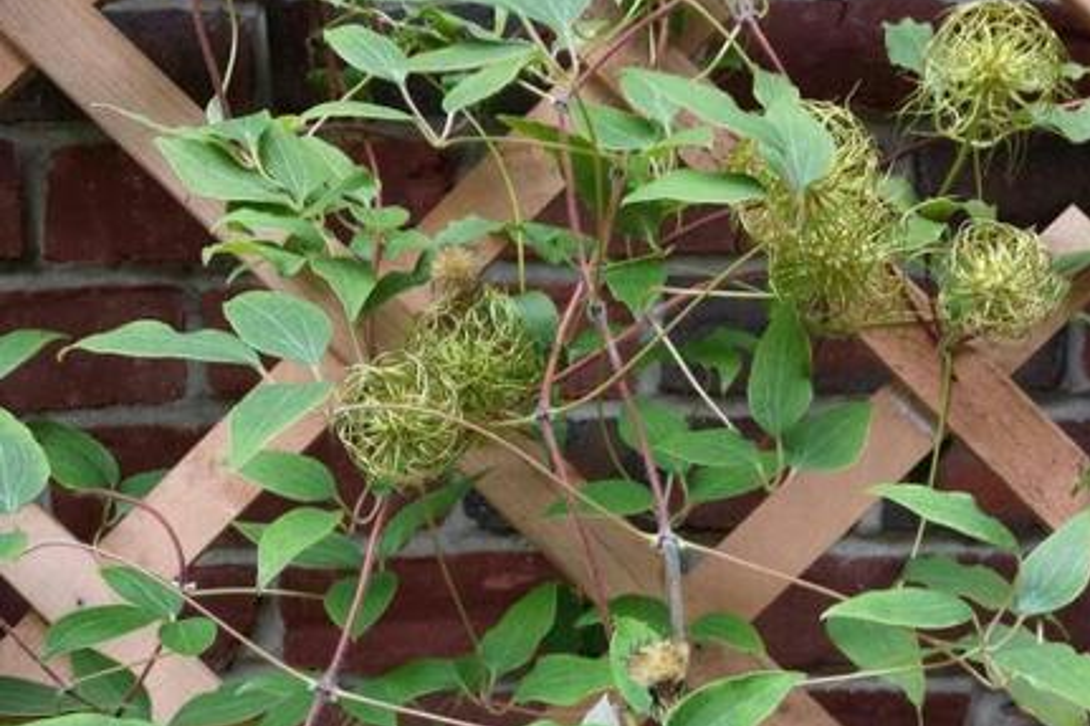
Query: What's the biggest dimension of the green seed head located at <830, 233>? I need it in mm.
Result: 85 mm
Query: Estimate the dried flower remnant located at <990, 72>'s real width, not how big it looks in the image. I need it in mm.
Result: 58 mm
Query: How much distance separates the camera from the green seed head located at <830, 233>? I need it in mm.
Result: 1136 mm
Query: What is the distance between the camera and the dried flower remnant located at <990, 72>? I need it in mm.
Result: 1165 mm
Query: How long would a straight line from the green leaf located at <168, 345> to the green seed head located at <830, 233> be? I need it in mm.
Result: 242 mm
